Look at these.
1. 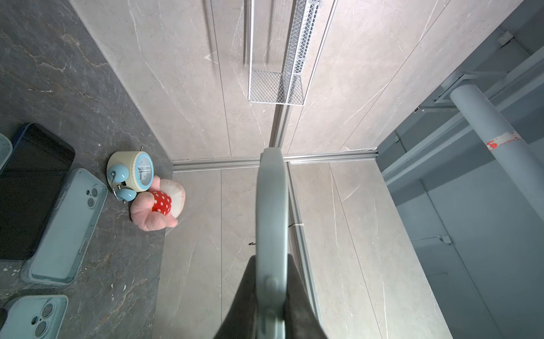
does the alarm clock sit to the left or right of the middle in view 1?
left
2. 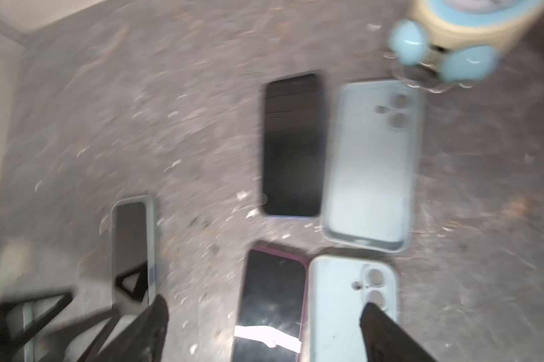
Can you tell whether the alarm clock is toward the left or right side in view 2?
right
